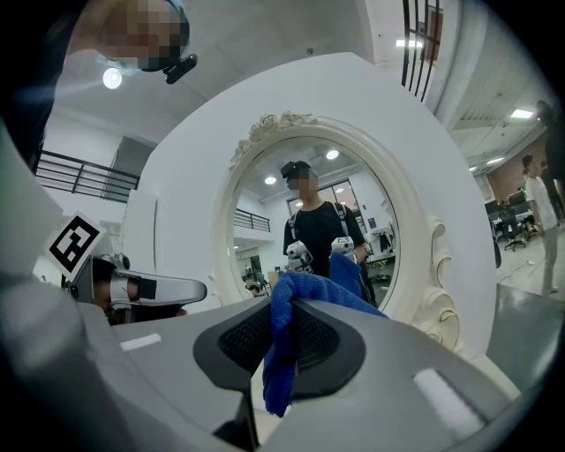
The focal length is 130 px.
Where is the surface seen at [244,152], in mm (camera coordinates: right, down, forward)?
(-116, -243, 380)

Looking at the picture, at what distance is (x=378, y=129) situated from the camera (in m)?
0.232

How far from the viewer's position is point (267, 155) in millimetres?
414

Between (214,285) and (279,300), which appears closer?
(279,300)

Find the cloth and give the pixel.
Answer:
[277, 379]

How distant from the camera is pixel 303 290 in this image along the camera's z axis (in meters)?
0.101

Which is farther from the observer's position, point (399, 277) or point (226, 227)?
point (226, 227)

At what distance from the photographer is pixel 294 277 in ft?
0.346

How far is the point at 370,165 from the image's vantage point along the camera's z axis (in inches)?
9.45

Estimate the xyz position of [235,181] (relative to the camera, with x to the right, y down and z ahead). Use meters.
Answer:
(-0.153, -0.157, 0.413)

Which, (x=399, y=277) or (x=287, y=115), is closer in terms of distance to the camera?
(x=399, y=277)

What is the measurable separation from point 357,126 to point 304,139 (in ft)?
0.489

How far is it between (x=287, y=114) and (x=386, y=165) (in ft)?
0.940

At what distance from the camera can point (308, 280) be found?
4.05 inches

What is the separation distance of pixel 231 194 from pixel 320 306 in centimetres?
42.5

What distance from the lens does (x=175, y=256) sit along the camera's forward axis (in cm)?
66.6

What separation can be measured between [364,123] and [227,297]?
596 millimetres

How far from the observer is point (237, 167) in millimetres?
397
